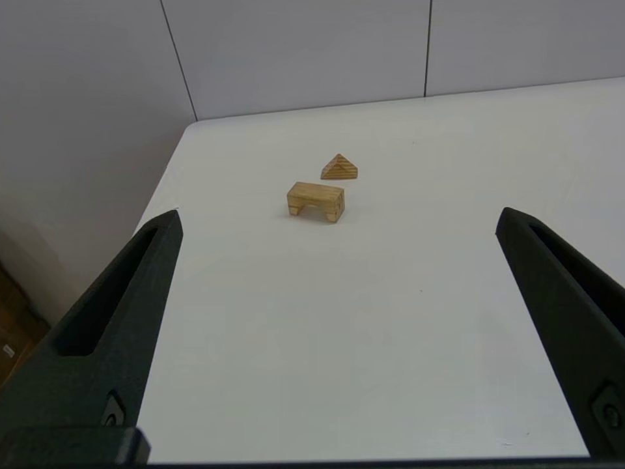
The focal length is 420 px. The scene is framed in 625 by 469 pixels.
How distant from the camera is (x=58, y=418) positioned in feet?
0.206

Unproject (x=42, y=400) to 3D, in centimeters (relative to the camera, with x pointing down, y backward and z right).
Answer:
(2.6, -6.5, -4.3)

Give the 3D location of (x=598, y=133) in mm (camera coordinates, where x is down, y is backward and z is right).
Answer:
(-139, -571, 393)

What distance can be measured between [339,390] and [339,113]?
0.487 meters

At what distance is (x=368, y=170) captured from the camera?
1.838 feet

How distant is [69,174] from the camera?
0.828 m

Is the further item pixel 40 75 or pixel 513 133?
pixel 40 75

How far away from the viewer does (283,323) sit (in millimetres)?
387

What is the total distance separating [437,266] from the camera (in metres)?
0.419

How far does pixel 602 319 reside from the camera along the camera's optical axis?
0.079 metres

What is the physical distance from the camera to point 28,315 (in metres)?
1.184

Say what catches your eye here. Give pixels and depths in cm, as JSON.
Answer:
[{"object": "arched block", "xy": [316, 201], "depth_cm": 47.7}, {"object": "small triangular block", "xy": [339, 168], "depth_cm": 55.0}]

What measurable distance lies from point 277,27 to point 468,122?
32.6 centimetres

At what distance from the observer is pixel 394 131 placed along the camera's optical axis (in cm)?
63.2

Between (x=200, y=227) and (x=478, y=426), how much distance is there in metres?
0.360

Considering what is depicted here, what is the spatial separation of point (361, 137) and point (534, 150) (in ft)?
0.777

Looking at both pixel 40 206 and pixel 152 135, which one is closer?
pixel 152 135
